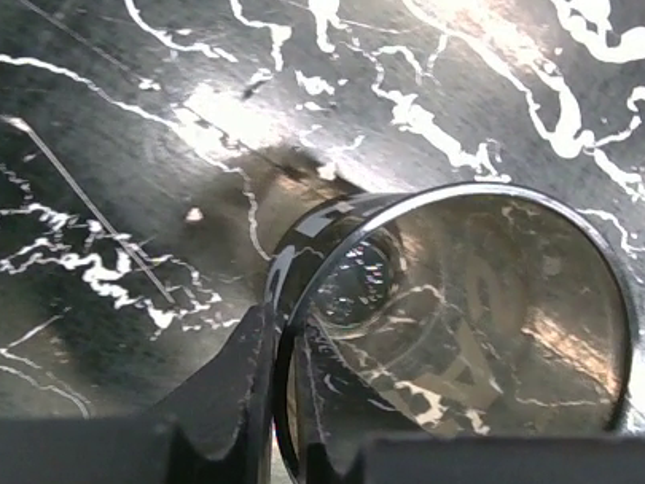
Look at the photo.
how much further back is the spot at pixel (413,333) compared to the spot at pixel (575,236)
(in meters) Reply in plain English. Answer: About 0.076 m.
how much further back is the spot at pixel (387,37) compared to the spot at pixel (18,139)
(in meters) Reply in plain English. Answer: About 0.032 m.
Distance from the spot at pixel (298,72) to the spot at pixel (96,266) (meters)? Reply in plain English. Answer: Roughly 0.094 m.
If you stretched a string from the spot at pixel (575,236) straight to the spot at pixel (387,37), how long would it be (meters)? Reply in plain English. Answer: I'd say 0.107 m.
